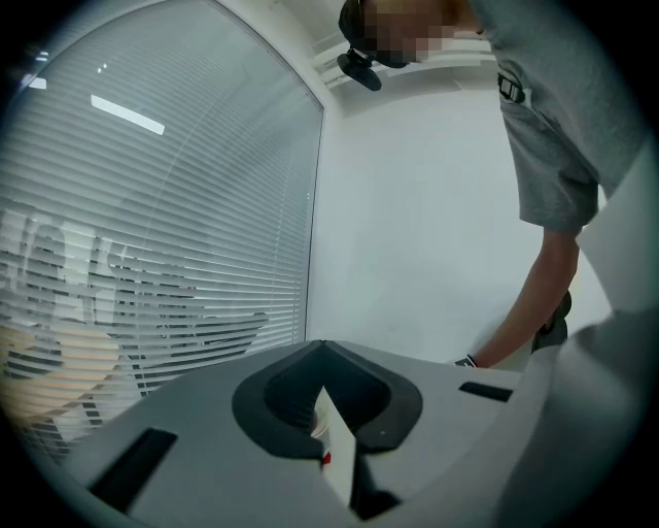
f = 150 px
Q: Checking: how far is the spot at pixel (333, 286) from my camera right now? [centimeters]
A: 72.3
Q: How far away does the spot at pixel (265, 152) sit from the point where this was shot? [centimeters]
A: 46.9
Q: i need the depth for the spot at pixel (300, 221)
[centimeters]
A: 64.4
Q: I want to know how far the spot at pixel (305, 275) is from the camera. [centimeters]
A: 67.4
Q: Find the distance between the spot at pixel (265, 152) and the spot at pixel (305, 275). [centimeters]
A: 51.7
Q: Of the two, the spot at pixel (315, 324) and the spot at pixel (455, 230), which is closest to the camera?
A: spot at pixel (455, 230)
Q: Could you work out the distance between the spot at pixel (333, 286) and the spot at pixel (315, 324)? [centimeters]
A: 20.5
Q: Estimate the true distance between the spot at pixel (442, 182) and the spot at pixel (455, 230). [centimeters]
A: 23.8
